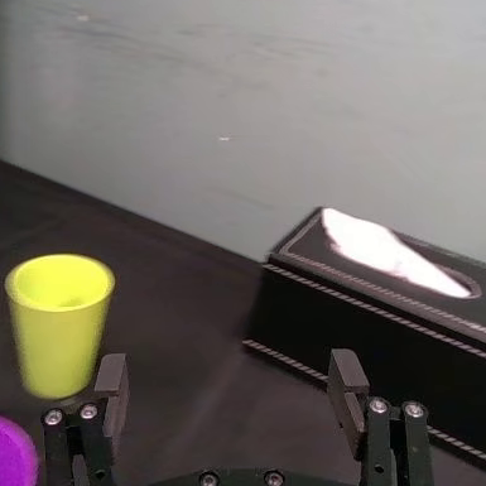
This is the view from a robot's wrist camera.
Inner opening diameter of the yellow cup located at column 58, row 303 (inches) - 2.3 in
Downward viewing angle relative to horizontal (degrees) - 28°
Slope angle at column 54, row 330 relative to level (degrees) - 83°
